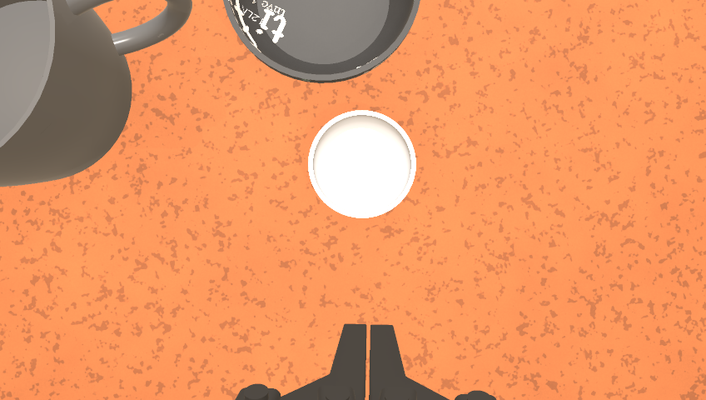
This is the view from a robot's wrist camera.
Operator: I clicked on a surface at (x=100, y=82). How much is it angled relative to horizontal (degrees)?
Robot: 87
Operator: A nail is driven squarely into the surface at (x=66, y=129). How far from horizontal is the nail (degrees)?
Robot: 2
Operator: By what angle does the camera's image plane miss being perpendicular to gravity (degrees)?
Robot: 2
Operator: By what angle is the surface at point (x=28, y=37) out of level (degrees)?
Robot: 0
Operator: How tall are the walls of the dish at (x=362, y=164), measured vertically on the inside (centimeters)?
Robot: 0.7
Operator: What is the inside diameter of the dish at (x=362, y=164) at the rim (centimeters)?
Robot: 4.6
